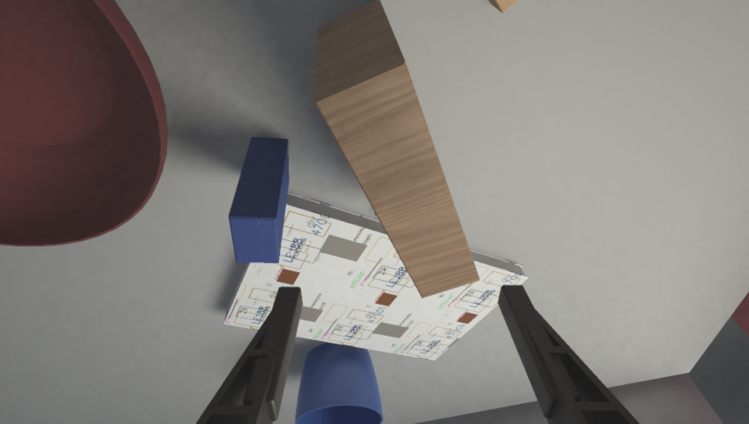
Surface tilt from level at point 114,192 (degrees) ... 53°
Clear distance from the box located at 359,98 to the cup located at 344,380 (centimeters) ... 18 centimeters
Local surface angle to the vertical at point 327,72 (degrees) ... 0°
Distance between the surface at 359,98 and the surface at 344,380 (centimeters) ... 29 centimeters
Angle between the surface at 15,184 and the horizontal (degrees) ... 43°
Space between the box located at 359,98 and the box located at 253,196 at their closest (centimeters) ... 4 centimeters
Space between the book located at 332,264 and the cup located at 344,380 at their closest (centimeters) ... 1 centimeter
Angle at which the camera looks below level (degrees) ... 48°
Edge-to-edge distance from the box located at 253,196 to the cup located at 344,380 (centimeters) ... 20 centimeters
